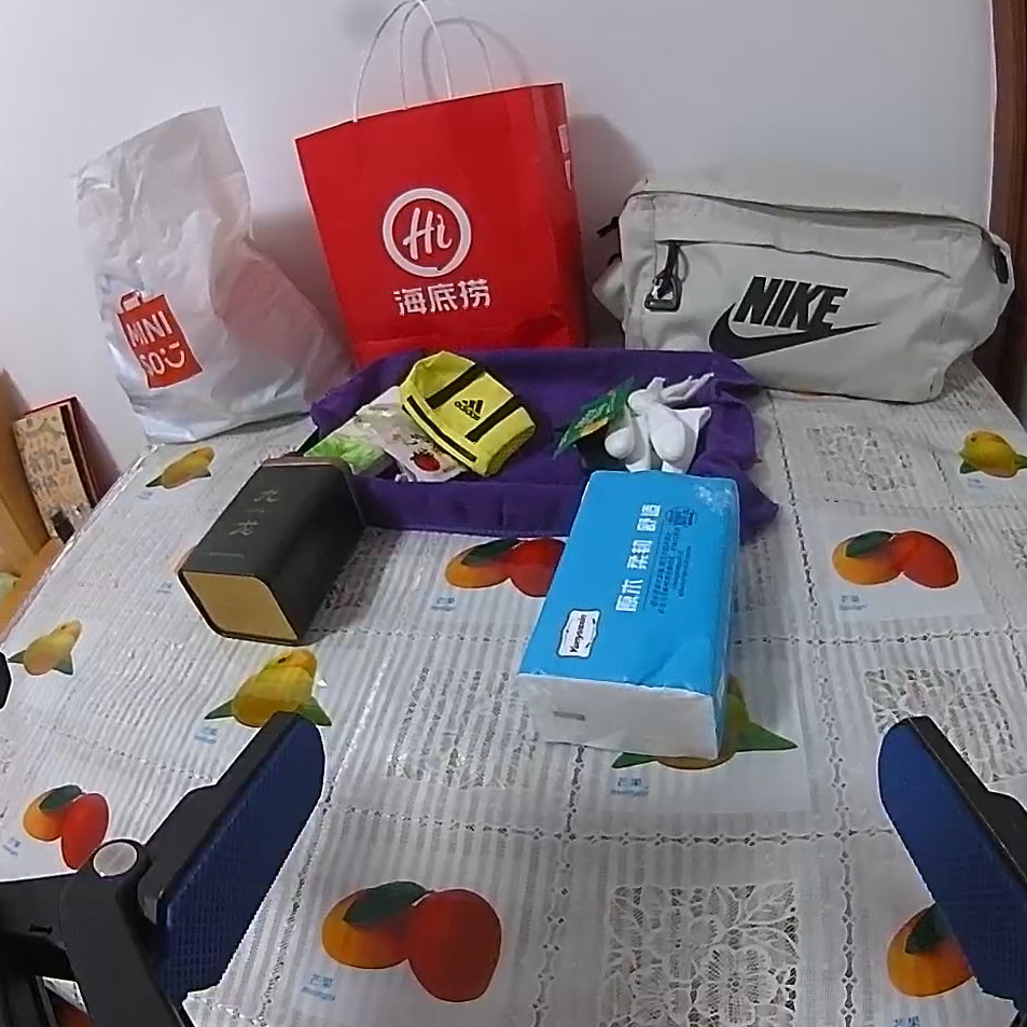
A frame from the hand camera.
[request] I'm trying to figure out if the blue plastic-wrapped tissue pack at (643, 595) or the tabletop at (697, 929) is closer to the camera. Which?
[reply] The tabletop.
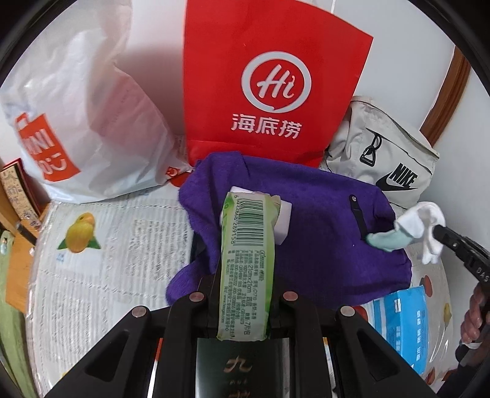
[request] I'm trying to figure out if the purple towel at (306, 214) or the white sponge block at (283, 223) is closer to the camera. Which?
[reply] The white sponge block.
